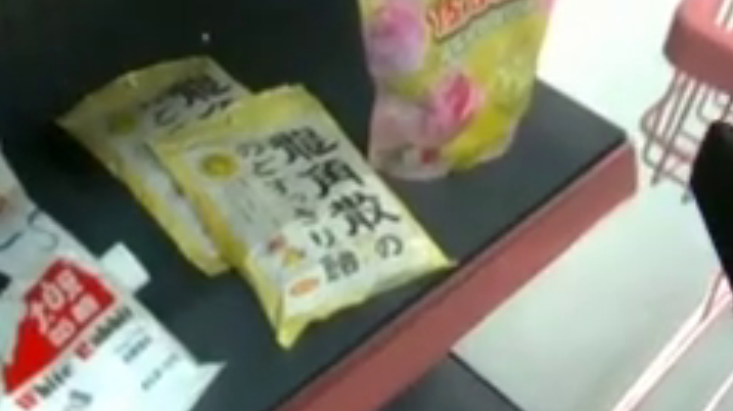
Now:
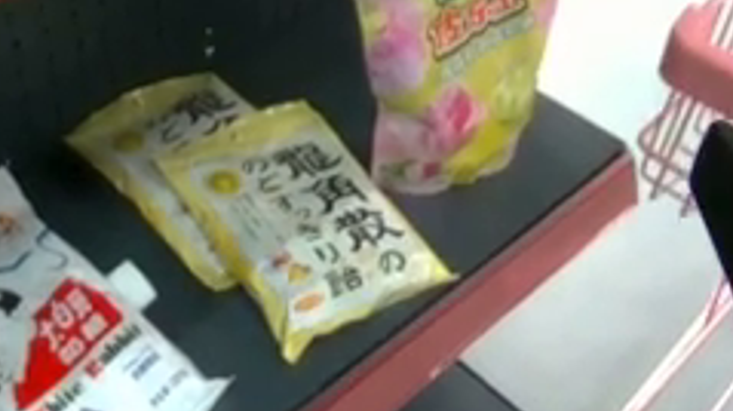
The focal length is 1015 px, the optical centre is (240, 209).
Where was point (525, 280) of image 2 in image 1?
[523, 267]
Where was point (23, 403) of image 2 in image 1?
[11, 385]
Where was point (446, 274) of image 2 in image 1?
[443, 260]
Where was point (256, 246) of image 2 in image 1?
[250, 230]
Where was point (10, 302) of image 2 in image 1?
[0, 282]
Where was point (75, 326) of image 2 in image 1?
[65, 308]
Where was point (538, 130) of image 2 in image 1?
[537, 117]
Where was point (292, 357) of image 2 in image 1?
[287, 342]
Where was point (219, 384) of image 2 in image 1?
[211, 369]
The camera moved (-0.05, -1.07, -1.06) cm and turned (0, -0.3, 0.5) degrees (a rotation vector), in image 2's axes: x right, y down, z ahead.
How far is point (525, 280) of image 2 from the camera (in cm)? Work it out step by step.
Match in image 1: (523, 267)
Lens distortion: small
Corrected for the turn = (523, 267) rotated by (0, 0.3, -0.5) degrees = (529, 265)
Shift in y = 265 - 280 = -15 px
Pixels from centre = 265 - 209 = 56 px
Depth = (focal length · move down - pixels from centre · move ahead) / shift = (1015 · (-1.07) - 56 · (-1.06)) / (-15) = (-1086.05 - (-59.36)) / (-15) = -1026.69 / (-15) = 68.4 cm
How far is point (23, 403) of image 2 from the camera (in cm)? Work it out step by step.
Match in image 1: (11, 385)
Lens distortion: small
Corrected for the turn = (11, 385) rotated by (0, 0.3, -0.5) degrees = (18, 387)
Shift in y = 387 - 403 = -16 px
Pixels from centre = 387 - 209 = 178 px
Depth = (focal length · move down - pixels from centre · move ahead) / shift = (1015 · (-1.07) - 178 · (-1.06)) / (-16) = (-1086.05 - (-188.68)) / (-16) = -897.37 / (-16) = 56.1 cm
